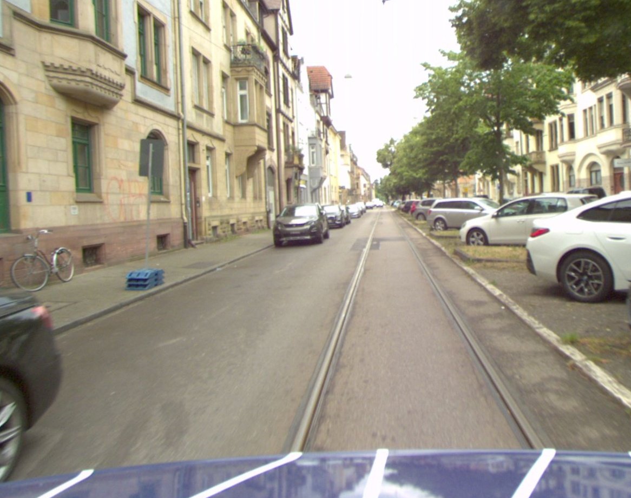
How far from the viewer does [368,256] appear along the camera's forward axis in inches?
579

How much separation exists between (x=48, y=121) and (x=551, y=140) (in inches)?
1593

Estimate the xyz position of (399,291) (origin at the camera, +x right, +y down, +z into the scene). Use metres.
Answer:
(1.58, 0.75, 8.92)

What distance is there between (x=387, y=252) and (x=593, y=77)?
793cm

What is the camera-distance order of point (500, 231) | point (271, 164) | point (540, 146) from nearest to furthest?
1. point (500, 231)
2. point (271, 164)
3. point (540, 146)

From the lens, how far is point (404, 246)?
1694cm

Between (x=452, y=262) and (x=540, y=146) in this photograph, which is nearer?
(x=452, y=262)

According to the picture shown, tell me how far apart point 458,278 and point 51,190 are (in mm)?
8732

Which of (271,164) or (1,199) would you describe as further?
(271,164)

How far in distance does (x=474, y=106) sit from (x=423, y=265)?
5386mm

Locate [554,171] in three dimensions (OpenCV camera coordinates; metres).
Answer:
(21.45, -6.87, 40.92)

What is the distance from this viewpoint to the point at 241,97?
23.9 m

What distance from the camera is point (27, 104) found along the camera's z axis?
10553mm

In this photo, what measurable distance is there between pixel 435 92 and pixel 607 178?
2180 cm

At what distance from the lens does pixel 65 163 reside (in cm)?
1170

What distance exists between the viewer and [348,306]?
8.06m

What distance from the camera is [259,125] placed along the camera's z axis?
971 inches

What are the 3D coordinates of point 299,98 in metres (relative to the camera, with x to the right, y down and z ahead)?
(-1.10, -13.04, 42.06)

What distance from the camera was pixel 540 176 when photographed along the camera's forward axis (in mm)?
44385

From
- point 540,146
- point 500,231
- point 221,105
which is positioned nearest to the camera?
point 500,231

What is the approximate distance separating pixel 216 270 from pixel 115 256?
2.52 m

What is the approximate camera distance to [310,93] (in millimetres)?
48774
